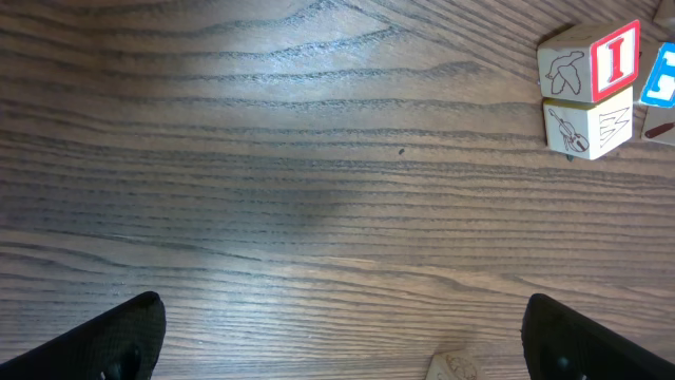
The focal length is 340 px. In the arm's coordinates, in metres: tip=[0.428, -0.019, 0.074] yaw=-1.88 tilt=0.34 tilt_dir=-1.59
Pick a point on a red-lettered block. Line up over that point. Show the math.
Red-lettered block: pixel (589, 57)
Spot straight below the gripper: (283, 202)
Error right in the image ≈ 0.141 m
Error up in the image ≈ 0.069 m
Image right, in the arm's axes = (cos(yaw), sin(yaw)) = (cos(-1.88), sin(-1.88)) = (-0.304, -0.953)
Image up, in the arm's axes = (-sin(yaw), cos(yaw)) = (0.953, -0.304)
Move = error right × image right + error up × image up = 0.141 × (-0.304, -0.953) + 0.069 × (0.953, -0.304) = (0.023, -0.155) m
New position = tip + move = (0.428, -0.019) + (0.023, -0.155) = (0.451, -0.174) m
Length of the move = √(0.023² + (-0.155)²) = 0.157 m
Lined up before moving (within 0.02 m)? 0.157 ≥ 0.02, so no
